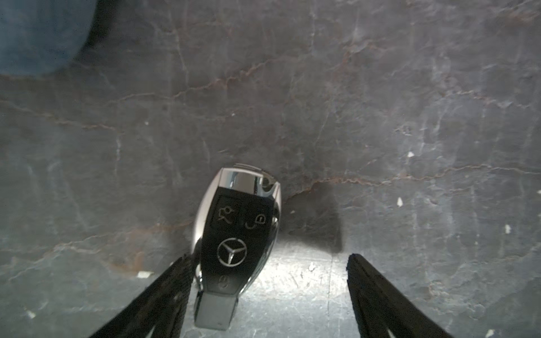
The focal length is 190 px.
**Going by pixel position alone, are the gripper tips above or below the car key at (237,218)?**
below

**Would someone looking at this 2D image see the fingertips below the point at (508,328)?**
nope

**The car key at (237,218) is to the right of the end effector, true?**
nope

